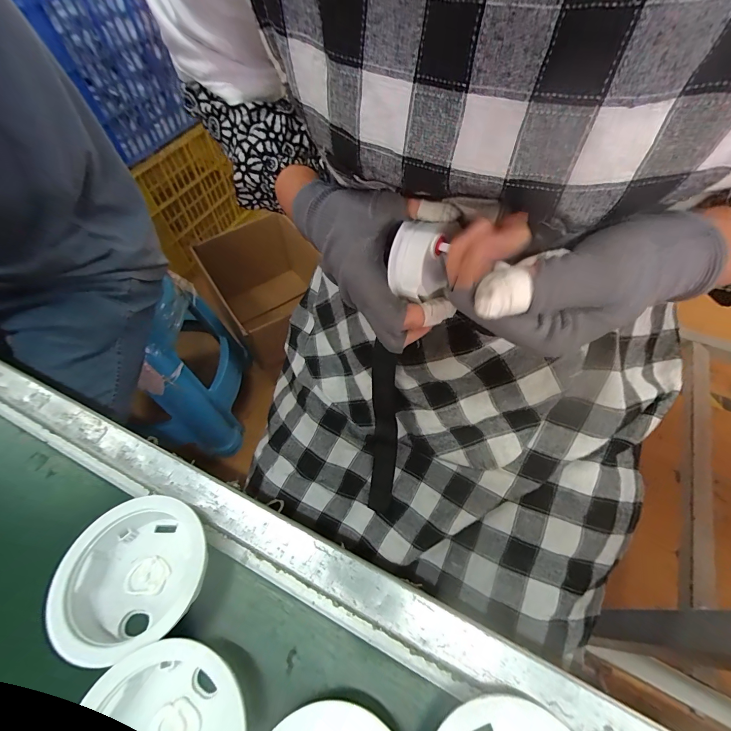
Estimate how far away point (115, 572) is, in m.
0.17
